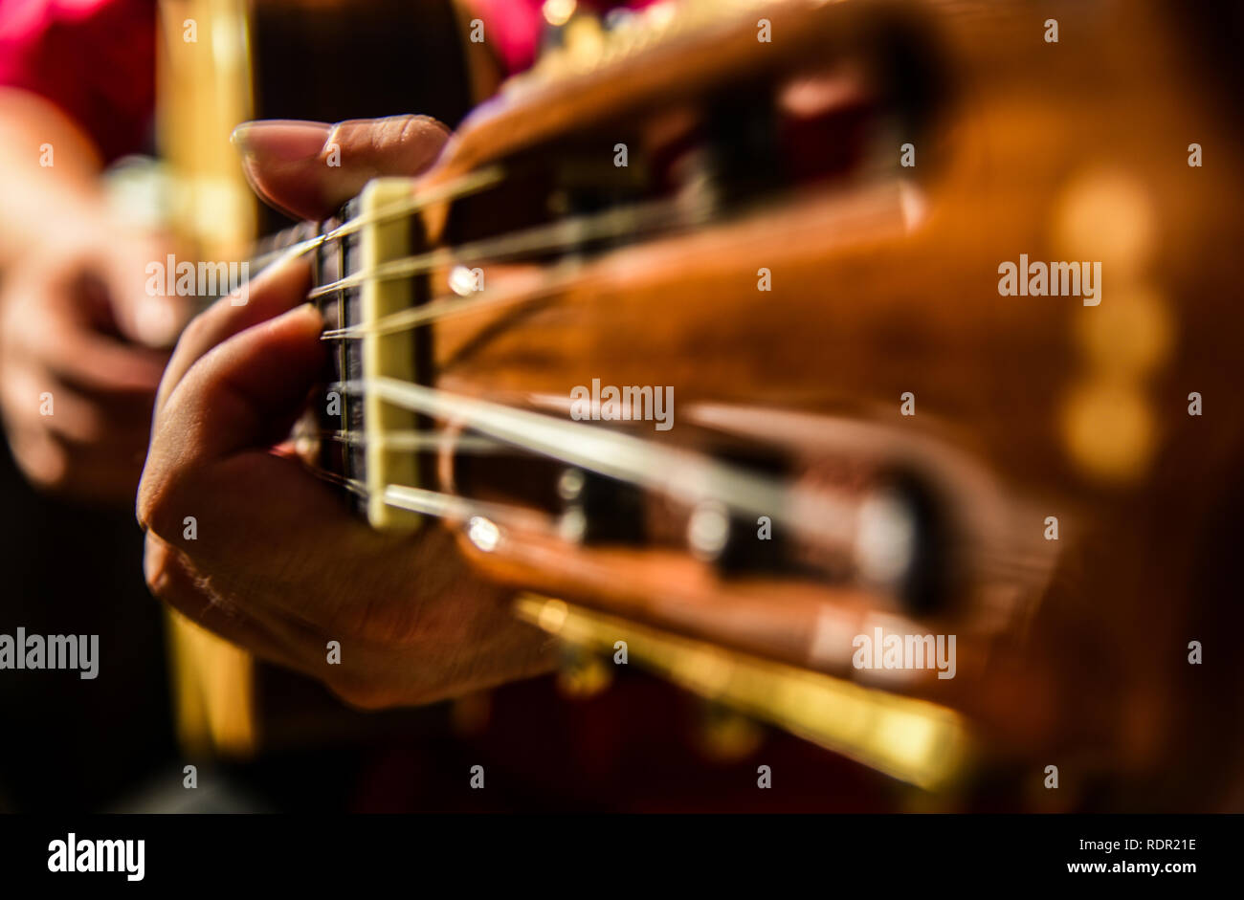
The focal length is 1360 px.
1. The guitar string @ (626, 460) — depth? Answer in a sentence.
The distance between the lens and the guitar string @ (626, 460) is 0.178 m.
